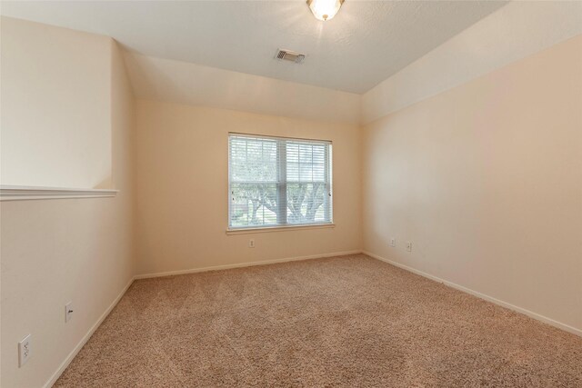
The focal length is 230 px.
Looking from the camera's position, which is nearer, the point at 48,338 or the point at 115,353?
the point at 48,338

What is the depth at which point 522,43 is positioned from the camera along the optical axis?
76.9 inches

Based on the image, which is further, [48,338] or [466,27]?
[466,27]

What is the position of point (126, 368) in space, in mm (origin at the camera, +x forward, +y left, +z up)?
(1410, 995, -1058)

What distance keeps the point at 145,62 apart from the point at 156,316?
2.64m

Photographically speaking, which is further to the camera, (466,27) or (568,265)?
(466,27)

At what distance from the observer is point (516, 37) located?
1952 mm

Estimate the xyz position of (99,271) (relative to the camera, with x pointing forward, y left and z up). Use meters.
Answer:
(1.89, 1.56, -0.63)

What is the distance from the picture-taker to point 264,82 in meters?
3.08

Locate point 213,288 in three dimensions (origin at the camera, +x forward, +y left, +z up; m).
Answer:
(2.62, 0.87, -1.06)

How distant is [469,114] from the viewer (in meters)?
2.46

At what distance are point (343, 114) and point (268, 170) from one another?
156 centimetres

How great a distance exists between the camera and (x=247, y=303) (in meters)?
2.27

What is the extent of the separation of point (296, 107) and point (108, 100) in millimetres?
2288

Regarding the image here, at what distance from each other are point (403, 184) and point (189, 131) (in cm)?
305

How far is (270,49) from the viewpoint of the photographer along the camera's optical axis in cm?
247

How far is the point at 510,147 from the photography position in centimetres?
213

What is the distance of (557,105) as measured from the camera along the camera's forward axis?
183 cm

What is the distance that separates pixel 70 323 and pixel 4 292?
648 mm

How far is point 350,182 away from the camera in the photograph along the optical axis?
4.07 m

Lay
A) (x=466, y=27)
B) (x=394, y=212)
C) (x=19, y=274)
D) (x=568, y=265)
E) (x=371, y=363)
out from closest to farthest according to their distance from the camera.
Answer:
(x=19, y=274) → (x=371, y=363) → (x=568, y=265) → (x=466, y=27) → (x=394, y=212)

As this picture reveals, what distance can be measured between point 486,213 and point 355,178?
6.63 ft

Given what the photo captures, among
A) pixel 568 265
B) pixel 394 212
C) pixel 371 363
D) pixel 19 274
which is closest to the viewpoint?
pixel 19 274
